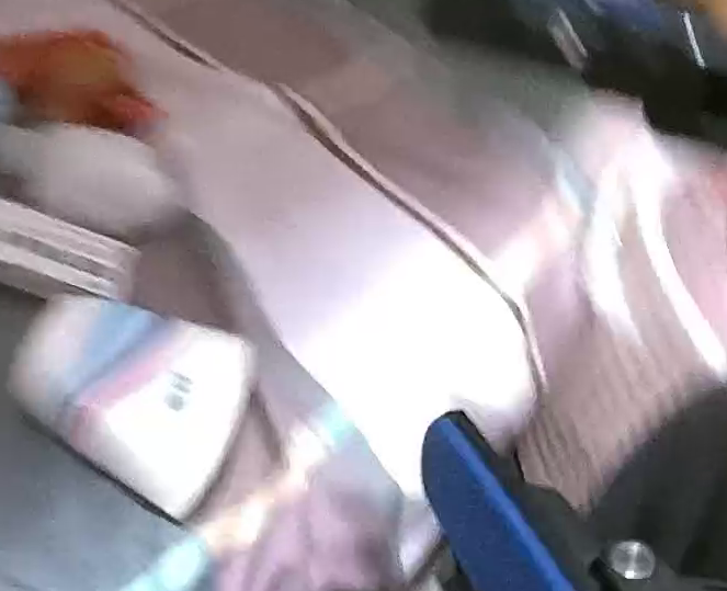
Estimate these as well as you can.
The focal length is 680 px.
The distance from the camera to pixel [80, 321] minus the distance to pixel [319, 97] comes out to -25.6 centimetres.
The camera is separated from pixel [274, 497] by 28.5 centimetres.
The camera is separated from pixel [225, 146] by 43.6 centimetres.
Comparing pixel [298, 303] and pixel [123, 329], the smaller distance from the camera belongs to pixel [123, 329].
